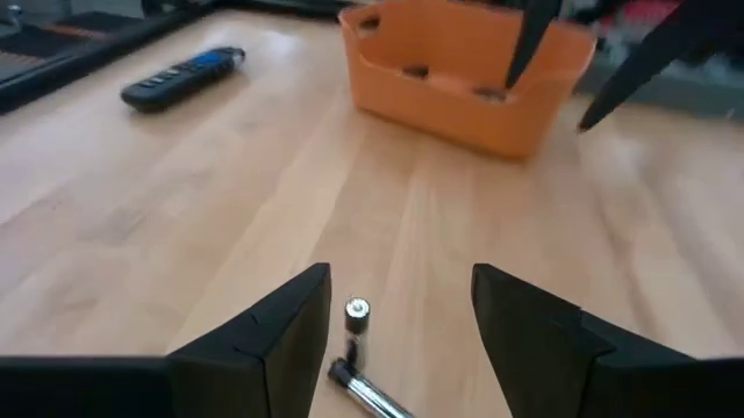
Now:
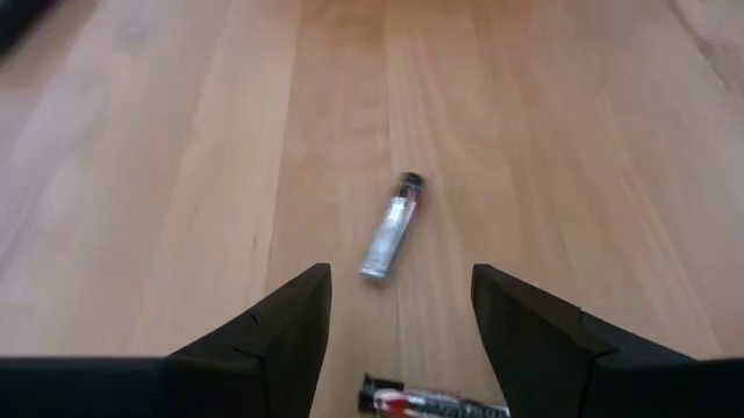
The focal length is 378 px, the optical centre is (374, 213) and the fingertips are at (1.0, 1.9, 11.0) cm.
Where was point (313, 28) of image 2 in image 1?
[365, 156]
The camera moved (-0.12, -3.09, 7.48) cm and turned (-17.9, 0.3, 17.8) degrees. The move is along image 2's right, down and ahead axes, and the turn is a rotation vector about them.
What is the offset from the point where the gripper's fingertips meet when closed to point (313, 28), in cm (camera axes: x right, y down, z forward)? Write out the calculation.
Same point in image 1: (365, 156)
Lens distortion: small, but the point shifts too little to triangulate reliably
Estimated depth ≈ 21.4 cm
Right of the camera = (x - centre x) · depth / focal length = (313 - 374) · 21.4 / 378 = -3.5 cm
Down from the camera = (y - centre y) · depth / focal length = (28 - 213) · 21.4 / 378 = -10.5 cm
From the fingertips = (right, down, depth) - fingertips = (-3.5, -10.5, 21.4) - (1.0, 1.9, 11.0) = (-4.5, -12.4, 10.4) cm
Would closing now pinch that exact spot? no
